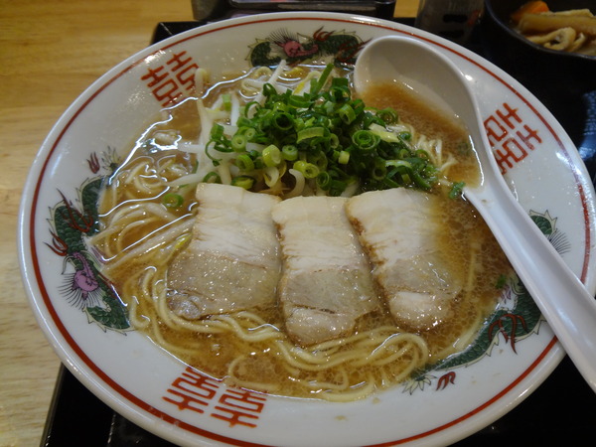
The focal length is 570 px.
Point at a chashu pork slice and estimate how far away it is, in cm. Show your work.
Position in the image: (321, 270)
Opposite edges: (309, 197), (331, 338)
Span in pixels = √((331 - 309)² + (338 - 197)²) = 143 px
True span ≈ 5.3 cm
Distance = focal length × true span / span in pixels = 570 × 5.3 / 143 = 21.1 cm
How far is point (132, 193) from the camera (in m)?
0.242
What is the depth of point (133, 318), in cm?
20.2
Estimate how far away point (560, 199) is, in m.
0.215
